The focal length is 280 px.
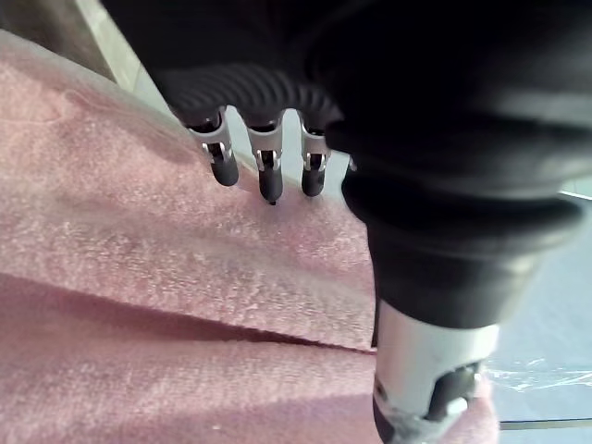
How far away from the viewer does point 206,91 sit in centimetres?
7.8

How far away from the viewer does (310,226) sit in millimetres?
179

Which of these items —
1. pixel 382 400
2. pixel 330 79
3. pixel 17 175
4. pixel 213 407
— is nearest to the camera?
pixel 330 79

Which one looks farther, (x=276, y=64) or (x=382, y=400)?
(x=382, y=400)

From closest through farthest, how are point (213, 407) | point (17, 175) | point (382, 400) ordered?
point (382, 400)
point (213, 407)
point (17, 175)

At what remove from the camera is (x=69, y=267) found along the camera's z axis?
118 mm

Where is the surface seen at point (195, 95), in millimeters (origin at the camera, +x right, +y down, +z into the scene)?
(-31, -39, 81)

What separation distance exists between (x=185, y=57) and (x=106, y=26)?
167 mm

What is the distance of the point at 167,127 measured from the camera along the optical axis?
0.590 ft

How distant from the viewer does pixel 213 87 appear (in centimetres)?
7.6

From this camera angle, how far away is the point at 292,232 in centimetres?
17.5

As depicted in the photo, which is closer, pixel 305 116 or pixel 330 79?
pixel 330 79

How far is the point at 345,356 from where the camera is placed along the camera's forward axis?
0.134m

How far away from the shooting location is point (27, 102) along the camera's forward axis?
0.159 meters

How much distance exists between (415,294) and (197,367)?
0.097 m

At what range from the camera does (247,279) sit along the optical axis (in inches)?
5.28

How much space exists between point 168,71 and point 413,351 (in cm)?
9.5

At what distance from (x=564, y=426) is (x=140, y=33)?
0.356 m

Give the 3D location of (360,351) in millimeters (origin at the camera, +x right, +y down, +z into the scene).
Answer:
(28, 59, 138)

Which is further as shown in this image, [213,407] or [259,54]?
[213,407]

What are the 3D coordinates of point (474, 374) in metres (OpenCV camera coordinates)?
(0.044, 0.037, 0.073)

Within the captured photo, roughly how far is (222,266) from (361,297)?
0.074 meters

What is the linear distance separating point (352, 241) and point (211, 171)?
10.0cm
